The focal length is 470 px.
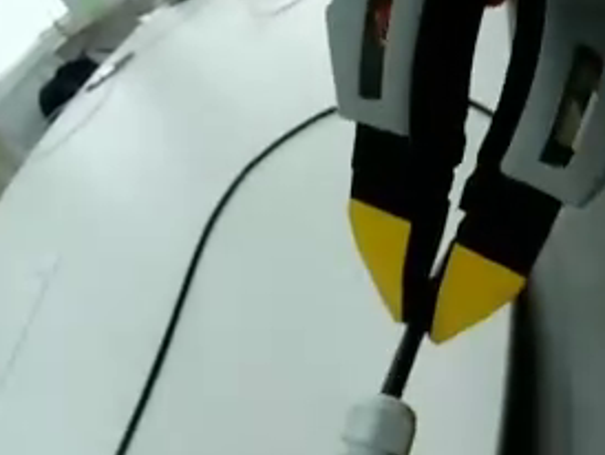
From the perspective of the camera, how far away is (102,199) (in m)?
0.630

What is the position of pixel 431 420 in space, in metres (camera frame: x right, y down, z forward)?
(0.069, 0.106, 0.232)

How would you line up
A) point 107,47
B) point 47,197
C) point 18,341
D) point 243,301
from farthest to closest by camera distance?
point 107,47
point 47,197
point 18,341
point 243,301

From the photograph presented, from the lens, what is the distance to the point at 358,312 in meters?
0.302

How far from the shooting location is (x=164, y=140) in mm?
640

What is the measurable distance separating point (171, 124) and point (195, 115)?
5.3 centimetres

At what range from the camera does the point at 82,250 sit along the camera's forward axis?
1.865 ft

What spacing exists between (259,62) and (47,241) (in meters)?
0.424

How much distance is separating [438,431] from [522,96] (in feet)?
0.652

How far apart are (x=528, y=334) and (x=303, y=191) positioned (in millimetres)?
234

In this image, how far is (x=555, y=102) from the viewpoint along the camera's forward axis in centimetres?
7.7

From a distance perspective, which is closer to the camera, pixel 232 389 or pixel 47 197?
pixel 232 389

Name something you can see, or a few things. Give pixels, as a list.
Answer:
- white plastic cable gland (369,451)

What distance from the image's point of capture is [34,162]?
1.036 m

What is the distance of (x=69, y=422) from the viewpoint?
0.381 m

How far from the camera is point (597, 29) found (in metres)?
0.064

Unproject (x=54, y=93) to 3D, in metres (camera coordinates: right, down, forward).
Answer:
(-0.864, -0.464, 1.404)

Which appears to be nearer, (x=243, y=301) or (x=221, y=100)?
(x=243, y=301)
